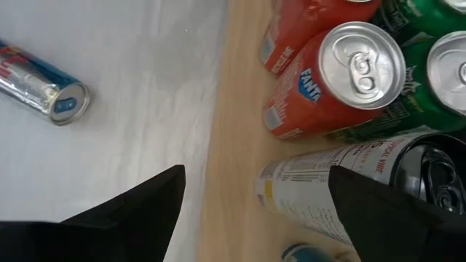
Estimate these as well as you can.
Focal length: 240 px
The pull-tab lid @ column 361, row 59: how far above or below the gripper axis, as the wrist camera sees it?
(1) 49 mm down (2) 49 mm up
(2) 49 mm up
Operator check: the pull-tab lid @ column 361, row 59 left or right of TCP?
(1) left (2) right
(2) right
Under 90 mm from my fingertips to the blue can @ column 300, row 251?
(1) No (2) Yes
(1) No
What advance is still needed to bring the fingertips level with the pull-tab lid @ column 361, row 59?
(1) 49 mm (2) 100 mm
(1) 49 mm
